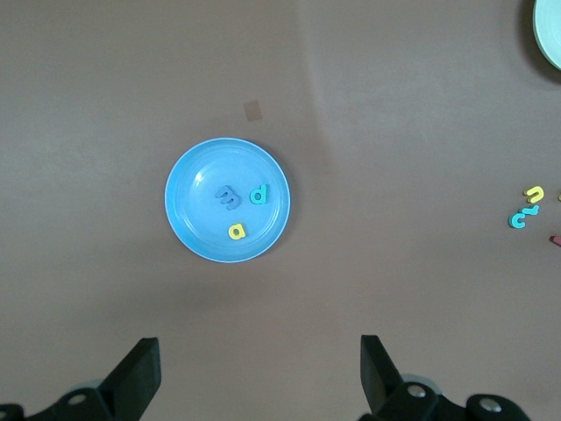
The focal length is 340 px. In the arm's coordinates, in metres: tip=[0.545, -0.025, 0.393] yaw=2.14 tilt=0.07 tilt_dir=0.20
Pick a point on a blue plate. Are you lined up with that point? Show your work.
Blue plate: at (226, 188)
Spot straight below the gripper: (283, 215)
Offset right in the image ≈ -0.092 m
Offset up in the image ≈ 0.044 m
Image right, in the arm's axes = (cos(yaw), sin(yaw)) = (cos(2.14), sin(2.14)) = (-0.539, 0.842)
Image up, in the arm's axes = (-sin(yaw), cos(yaw)) = (-0.842, -0.539)
Move = offset right × image right + offset up × image up = -0.092 × (-0.539, 0.842) + 0.044 × (-0.842, -0.539) = (0.013, -0.101) m
Goal = tip + move = (0.545, -0.025) + (0.013, -0.101) = (0.558, -0.126) m
Length of the move = √(0.013² + (-0.101)²) = 0.102 m
Lined up (within 0.02 m)? 0.102 ≥ 0.02, so no
